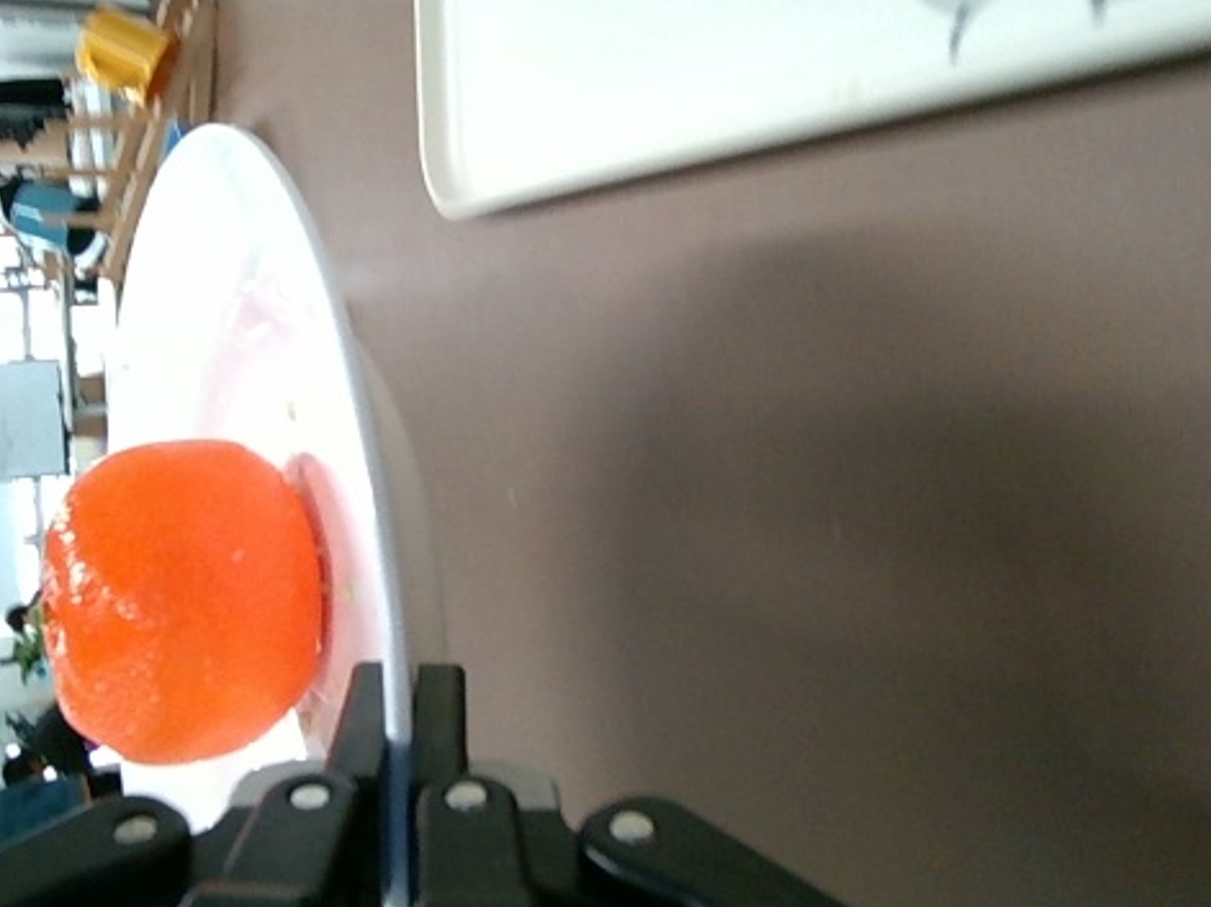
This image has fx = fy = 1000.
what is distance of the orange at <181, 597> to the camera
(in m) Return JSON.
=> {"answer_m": 0.207}
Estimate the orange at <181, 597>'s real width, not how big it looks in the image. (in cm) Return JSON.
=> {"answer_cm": 6.3}
